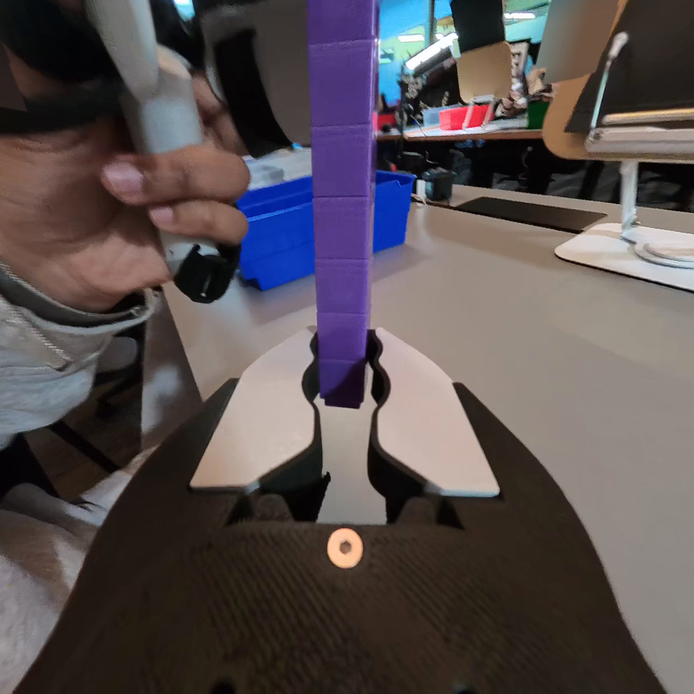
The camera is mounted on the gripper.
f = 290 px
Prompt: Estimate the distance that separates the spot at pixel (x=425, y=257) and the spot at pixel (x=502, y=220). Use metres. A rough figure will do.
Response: 0.21 metres

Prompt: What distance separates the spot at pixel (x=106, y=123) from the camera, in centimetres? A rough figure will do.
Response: 12 centimetres

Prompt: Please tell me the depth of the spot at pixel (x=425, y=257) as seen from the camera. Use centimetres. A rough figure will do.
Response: 46 centimetres

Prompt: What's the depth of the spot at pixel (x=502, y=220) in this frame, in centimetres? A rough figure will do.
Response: 55 centimetres

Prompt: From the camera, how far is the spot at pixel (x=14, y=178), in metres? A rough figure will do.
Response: 0.11 metres

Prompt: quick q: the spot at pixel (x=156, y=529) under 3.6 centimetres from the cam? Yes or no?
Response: No

